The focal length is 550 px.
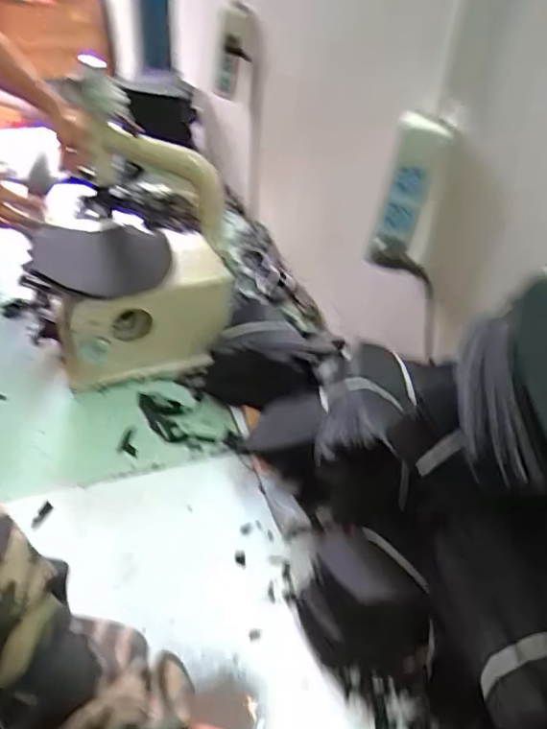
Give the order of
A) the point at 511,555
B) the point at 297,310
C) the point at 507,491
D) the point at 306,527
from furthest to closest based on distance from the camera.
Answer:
the point at 297,310 > the point at 306,527 > the point at 511,555 > the point at 507,491

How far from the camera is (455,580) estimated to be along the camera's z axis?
0.471 meters

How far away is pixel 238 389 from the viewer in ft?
2.447

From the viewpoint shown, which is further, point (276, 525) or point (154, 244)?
point (154, 244)

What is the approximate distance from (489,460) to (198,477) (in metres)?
0.390

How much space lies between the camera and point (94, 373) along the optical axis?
30.61 inches

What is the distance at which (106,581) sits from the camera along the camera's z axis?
1.833 ft

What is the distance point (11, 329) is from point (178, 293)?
0.975ft

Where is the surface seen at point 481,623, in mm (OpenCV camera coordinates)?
(171, 213, 450)

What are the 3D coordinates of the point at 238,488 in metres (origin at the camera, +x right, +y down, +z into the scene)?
(-0.042, 0.148, 0.651)

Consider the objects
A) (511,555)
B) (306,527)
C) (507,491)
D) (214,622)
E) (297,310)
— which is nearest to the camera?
(507,491)

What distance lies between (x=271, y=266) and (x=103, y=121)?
15.54 inches

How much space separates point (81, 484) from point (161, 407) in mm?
153

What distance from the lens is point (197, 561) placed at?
58.7 centimetres

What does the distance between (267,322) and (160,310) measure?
0.148 meters

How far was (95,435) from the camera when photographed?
70.9cm

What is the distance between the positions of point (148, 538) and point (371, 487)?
0.840 feet

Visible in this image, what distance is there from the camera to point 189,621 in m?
0.538

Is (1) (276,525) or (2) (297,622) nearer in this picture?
(2) (297,622)

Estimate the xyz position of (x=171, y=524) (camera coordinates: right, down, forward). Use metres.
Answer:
(-0.116, 0.181, 0.618)

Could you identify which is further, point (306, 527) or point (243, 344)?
point (243, 344)

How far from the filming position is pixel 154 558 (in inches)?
23.01

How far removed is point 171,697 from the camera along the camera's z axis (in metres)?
0.373
